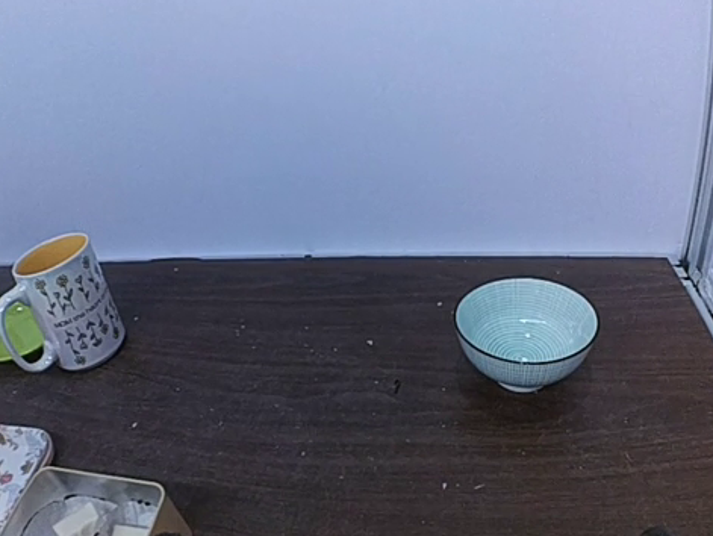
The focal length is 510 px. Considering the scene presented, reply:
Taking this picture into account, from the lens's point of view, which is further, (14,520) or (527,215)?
(527,215)

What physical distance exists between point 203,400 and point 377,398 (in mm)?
152

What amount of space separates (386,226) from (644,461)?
1.313ft

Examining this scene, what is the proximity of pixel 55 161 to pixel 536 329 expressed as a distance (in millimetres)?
686

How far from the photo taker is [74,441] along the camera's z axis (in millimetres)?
390

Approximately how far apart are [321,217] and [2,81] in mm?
542

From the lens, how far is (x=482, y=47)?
49.0 cm

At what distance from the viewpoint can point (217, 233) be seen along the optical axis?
670 mm

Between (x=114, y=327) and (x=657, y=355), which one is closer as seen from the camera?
(x=657, y=355)

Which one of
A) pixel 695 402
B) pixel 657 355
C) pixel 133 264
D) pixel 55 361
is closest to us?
pixel 695 402

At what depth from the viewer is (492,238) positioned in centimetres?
59.5

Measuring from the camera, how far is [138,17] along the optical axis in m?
0.54

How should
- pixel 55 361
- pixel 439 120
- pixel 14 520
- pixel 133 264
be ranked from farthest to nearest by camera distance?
1. pixel 133 264
2. pixel 439 120
3. pixel 55 361
4. pixel 14 520

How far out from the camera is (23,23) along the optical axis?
1.859 ft

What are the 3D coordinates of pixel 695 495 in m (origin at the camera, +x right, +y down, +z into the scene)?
(0.225, 0.152, 0.267)

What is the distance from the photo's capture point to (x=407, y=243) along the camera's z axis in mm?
621

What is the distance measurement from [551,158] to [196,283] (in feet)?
1.44

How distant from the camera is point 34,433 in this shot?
0.38 metres

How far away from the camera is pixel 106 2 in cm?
53.7

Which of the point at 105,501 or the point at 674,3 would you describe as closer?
the point at 105,501

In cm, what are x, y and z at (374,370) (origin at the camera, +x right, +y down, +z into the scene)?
(1.5, 8.7, 43.3)

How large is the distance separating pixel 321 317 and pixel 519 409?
0.734 ft

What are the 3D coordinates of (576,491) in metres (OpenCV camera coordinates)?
(0.143, 0.147, 0.295)
